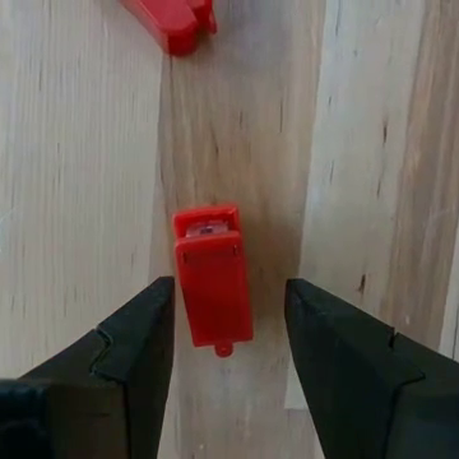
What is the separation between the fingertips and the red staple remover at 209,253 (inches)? 0.8 inches
